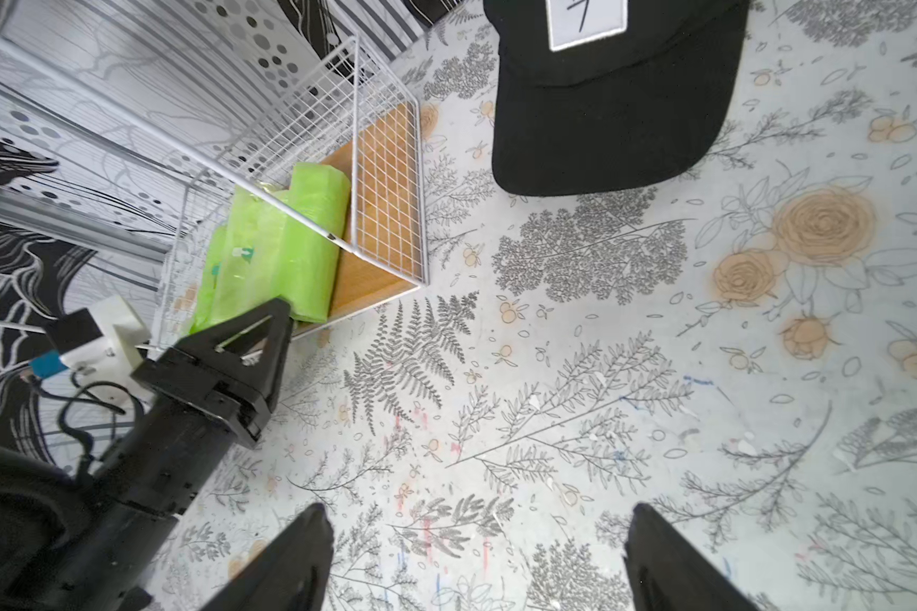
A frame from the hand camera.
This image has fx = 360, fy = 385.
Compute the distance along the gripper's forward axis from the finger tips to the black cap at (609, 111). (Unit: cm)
20.5

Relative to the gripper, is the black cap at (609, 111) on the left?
No.

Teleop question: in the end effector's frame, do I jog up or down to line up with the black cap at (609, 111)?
up

